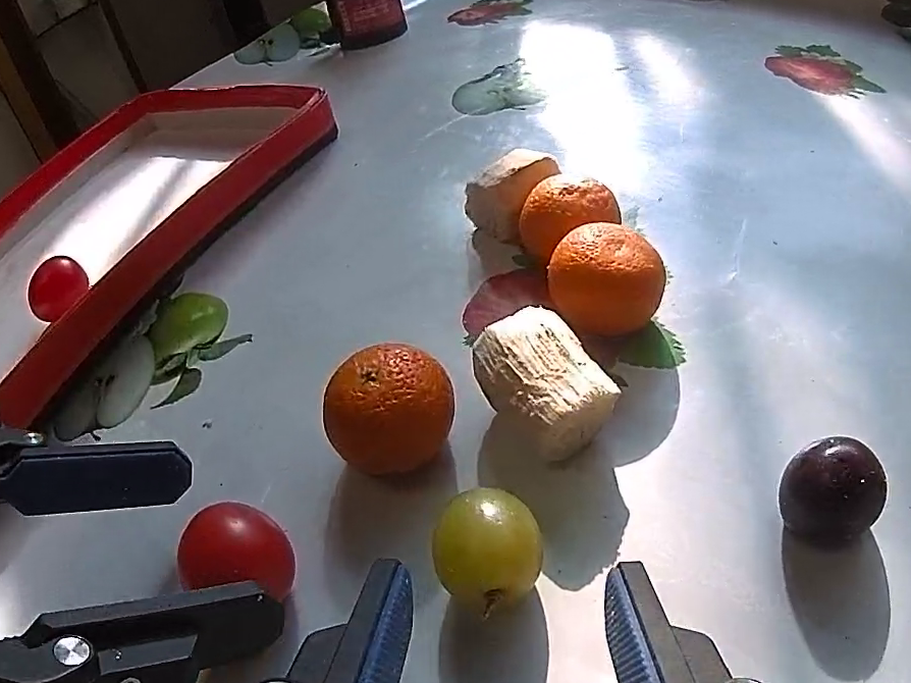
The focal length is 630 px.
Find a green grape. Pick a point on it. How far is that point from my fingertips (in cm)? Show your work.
Where the fingertips would meet: at (509, 589), depth ≈ 12.9 cm
Green grape: at (486, 547), depth ≈ 13.5 cm
Forward = object depth - fingertip depth = 13.5 - 12.9 = 0.6 cm
Right of the fingertips ≈ -0.5 cm
Down from the fingertips ≈ -0.8 cm
Straight-line distance = sqrt(forward^2 + right^2 + down^2) = sqrt(0.6^2 + (-0.5)^2 + (-0.8)^2) = 1.1 cm
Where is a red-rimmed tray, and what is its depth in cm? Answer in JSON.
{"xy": [245, 163], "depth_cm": 26.3}
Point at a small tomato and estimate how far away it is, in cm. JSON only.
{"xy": [58, 287], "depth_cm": 23.2}
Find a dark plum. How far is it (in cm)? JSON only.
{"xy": [833, 486], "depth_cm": 12.9}
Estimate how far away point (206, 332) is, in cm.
23.0
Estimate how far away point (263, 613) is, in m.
0.129
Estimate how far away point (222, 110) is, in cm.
34.2
